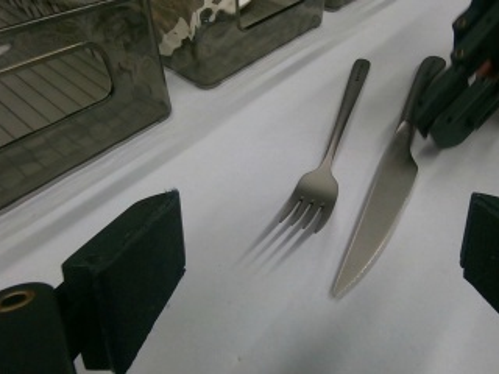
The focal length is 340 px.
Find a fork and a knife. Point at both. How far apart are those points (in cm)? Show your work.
Fork: at (312, 198), depth ≈ 18.7 cm
Knife: at (393, 183), depth ≈ 19.7 cm
Offset across the image ≈ 4.9 cm
Depth offset = 19.7 - 18.7 = 1.0 cm
Straight-line distance = √(offset across the image² + depth offset²) = √(4.9² + 1.0²) = 5.0 cm
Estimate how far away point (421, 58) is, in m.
0.293
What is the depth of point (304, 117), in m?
0.231
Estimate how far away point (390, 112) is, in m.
0.242
